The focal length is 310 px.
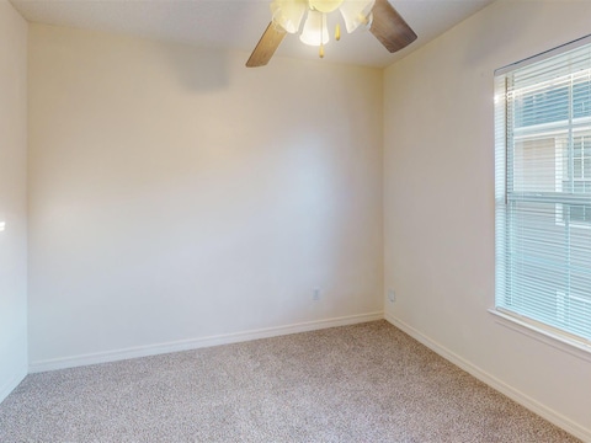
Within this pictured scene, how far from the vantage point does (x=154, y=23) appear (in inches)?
85.3

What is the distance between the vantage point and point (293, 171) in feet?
9.51

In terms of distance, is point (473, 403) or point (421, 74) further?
point (421, 74)

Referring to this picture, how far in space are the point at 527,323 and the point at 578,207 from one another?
2.45ft

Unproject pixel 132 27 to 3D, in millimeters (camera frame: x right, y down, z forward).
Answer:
(-1239, -1464, 2200)

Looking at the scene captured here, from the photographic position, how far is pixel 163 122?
2.43m

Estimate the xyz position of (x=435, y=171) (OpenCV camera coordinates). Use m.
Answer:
(1.15, -0.42, 2.67)

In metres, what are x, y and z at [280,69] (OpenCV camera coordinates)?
(-0.16, -1.39, 2.79)

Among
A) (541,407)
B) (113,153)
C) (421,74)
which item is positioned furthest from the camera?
(421,74)

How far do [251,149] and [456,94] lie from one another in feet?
5.48

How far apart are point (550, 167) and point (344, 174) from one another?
1.55m

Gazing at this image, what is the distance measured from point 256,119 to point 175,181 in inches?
35.7

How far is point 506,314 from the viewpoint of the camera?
2.16m

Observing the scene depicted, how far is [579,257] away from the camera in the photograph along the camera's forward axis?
185cm

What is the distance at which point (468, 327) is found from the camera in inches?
95.2

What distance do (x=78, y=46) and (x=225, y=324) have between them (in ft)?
8.34

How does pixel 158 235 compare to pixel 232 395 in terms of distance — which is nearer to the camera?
pixel 232 395

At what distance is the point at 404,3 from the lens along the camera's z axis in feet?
6.93

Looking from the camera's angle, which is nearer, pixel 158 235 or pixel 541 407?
pixel 541 407

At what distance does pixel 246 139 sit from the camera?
271 cm

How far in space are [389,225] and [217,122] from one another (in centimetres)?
197

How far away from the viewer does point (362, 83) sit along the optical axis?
10.3 ft

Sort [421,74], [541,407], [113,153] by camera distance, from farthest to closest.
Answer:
1. [421,74]
2. [113,153]
3. [541,407]
